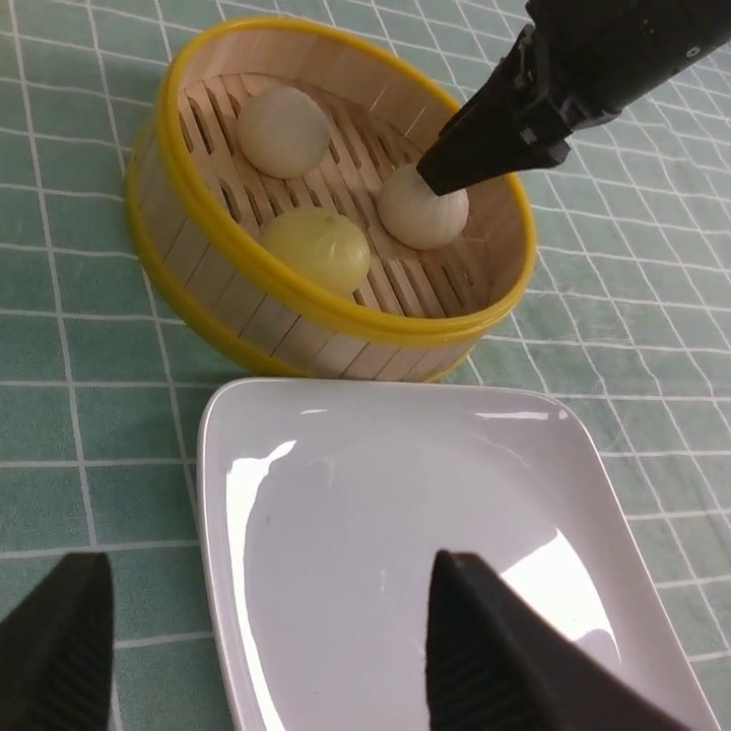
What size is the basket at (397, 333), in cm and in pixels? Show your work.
True span ≈ 20.6 cm
Edges: (166, 75), (472, 346)
Apparent span = √((472 - 166)² + (346 - 75)²) = 409 px
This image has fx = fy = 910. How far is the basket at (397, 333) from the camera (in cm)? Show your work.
Depth = focal length · true span / apparent span = 910 · 20.6 / 409 = 45.8 cm
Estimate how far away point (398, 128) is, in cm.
57.9
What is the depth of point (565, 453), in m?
0.50
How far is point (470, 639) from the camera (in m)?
0.10
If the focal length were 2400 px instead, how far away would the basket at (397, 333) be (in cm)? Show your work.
Depth = focal length · true span / apparent span = 2400 · 20.6 / 409 = 120.9 cm
